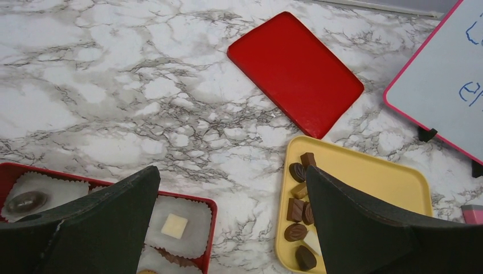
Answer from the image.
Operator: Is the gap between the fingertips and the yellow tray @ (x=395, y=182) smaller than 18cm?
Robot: No
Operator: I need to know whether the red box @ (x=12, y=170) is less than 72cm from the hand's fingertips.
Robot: Yes
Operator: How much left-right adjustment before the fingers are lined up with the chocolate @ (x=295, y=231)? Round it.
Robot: Right 9cm
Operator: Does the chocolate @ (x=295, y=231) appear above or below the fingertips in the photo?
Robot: Below
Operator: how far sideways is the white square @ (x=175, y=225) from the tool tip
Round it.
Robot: Left 8cm
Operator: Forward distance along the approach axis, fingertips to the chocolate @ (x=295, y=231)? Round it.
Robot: 5cm
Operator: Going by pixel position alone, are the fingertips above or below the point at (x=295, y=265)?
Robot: Above
